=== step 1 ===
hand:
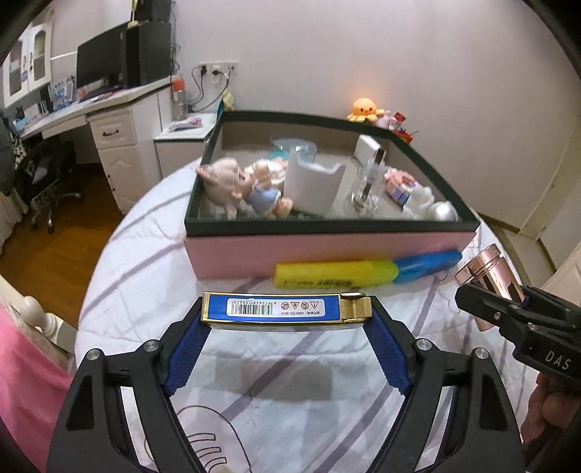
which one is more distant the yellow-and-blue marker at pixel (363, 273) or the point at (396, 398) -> the yellow-and-blue marker at pixel (363, 273)
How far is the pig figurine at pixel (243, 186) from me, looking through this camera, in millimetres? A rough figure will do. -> 175 mm
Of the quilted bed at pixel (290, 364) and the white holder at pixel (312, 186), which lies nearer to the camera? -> the quilted bed
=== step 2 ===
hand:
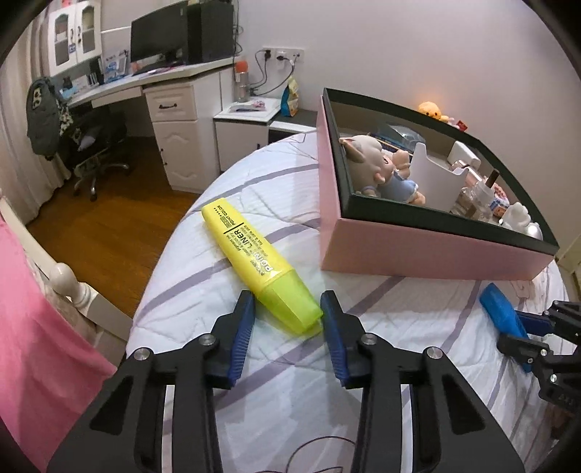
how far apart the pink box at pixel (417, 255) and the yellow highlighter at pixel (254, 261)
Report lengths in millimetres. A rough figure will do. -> 97 mm
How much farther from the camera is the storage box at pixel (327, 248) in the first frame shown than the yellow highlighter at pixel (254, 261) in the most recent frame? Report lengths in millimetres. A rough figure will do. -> 39 mm
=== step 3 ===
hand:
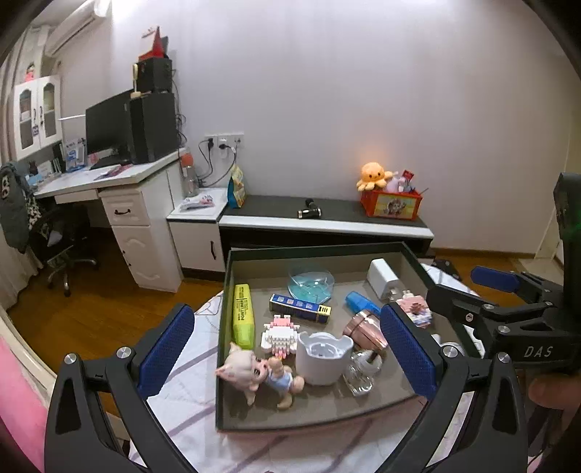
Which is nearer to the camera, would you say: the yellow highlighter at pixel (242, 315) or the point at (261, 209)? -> the yellow highlighter at pixel (242, 315)
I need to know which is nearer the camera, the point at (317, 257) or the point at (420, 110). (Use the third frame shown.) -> the point at (317, 257)
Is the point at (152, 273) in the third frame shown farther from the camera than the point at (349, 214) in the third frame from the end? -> yes
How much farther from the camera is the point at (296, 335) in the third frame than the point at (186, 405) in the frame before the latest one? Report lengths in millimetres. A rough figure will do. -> 190 mm
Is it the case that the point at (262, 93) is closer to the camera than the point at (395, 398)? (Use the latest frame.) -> no
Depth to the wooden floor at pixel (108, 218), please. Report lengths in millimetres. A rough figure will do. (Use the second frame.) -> 1086 mm
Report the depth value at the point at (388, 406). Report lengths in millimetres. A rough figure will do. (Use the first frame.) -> 109 mm
